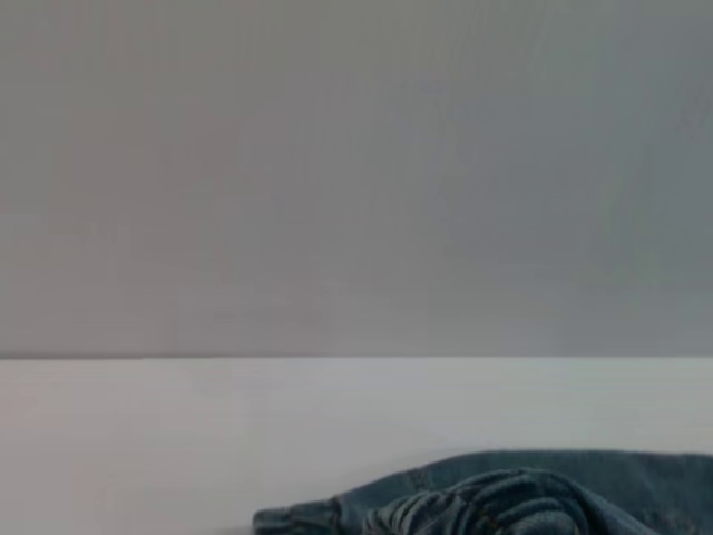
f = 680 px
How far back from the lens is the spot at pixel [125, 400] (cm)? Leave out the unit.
42.3

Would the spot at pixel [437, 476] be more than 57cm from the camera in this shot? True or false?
false

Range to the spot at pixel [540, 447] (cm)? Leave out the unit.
43.1

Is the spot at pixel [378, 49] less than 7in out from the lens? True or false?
false

